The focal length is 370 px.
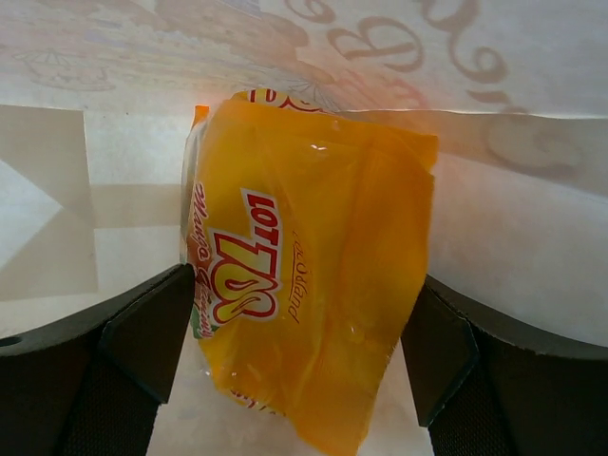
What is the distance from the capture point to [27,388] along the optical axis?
0.063 m

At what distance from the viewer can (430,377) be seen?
104 millimetres

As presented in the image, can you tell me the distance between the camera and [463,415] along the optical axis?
84mm

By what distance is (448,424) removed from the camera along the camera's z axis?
0.301 feet

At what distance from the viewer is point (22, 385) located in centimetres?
6.2

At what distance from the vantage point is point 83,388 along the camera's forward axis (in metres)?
0.079

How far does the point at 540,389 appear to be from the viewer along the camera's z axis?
0.193ft

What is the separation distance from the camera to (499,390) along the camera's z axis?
70 mm

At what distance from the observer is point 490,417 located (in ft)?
0.241
